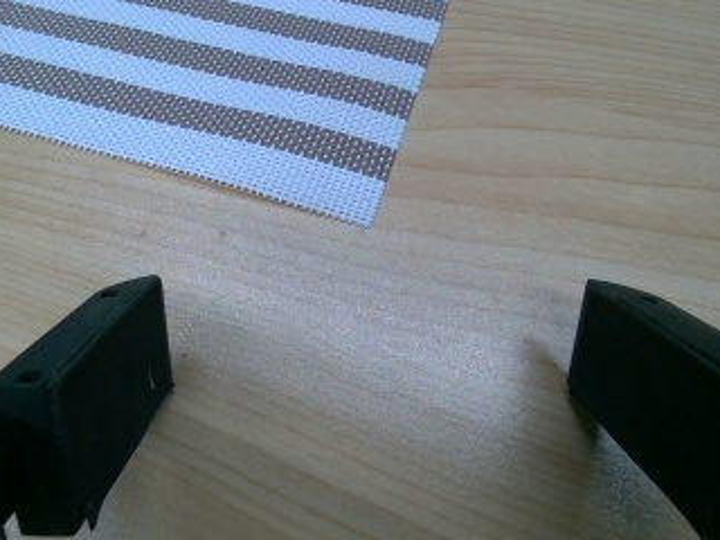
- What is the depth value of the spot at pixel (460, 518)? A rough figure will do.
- ~0.09 metres.
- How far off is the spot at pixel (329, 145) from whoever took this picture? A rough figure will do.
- ~0.13 metres.
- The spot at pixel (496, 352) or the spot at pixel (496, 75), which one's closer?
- The spot at pixel (496, 352).
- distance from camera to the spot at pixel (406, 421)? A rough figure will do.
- ~0.10 metres.
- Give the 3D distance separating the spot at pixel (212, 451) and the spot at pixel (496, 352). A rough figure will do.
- ~0.06 metres.
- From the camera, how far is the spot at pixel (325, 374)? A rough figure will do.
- ~0.10 metres.
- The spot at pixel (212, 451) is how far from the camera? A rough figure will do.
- ~0.09 metres.
